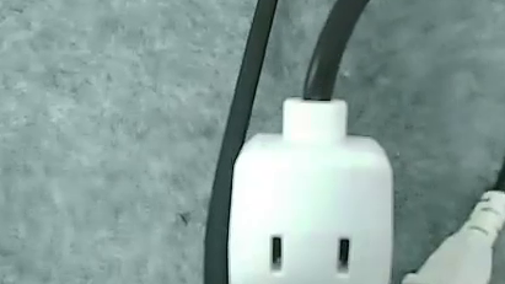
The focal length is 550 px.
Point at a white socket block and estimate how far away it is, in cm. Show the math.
Pixel: (312, 189)
Opposite edges: (229, 245), (391, 249)
Size in pixels = √((391 - 229)² + (249 - 245)²) = 162 px
Actual size ≈ 3.1 cm
Depth = focal length × actual size / size in pixels = 550 × 3.1 / 162 = 10.5 cm
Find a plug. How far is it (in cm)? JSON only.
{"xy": [451, 282], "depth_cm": 14.6}
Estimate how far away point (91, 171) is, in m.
0.16
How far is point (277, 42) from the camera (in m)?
0.17
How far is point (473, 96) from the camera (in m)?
0.17
